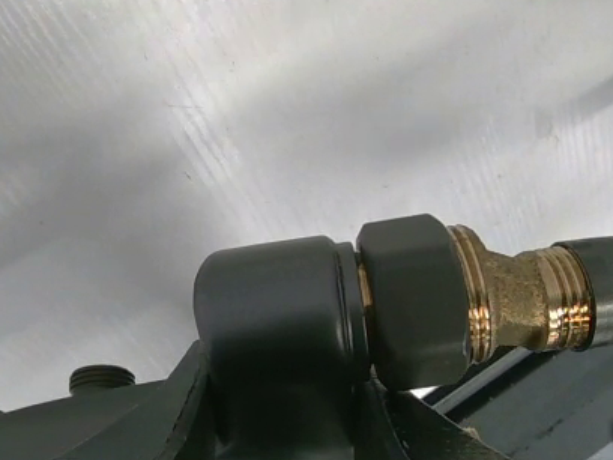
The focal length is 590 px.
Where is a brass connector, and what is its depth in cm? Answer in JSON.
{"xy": [529, 299], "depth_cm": 12.0}
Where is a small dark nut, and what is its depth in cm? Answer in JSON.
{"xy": [409, 254], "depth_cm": 11.7}
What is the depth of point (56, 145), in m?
0.194
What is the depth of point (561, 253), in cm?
12.2
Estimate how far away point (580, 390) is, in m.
0.392
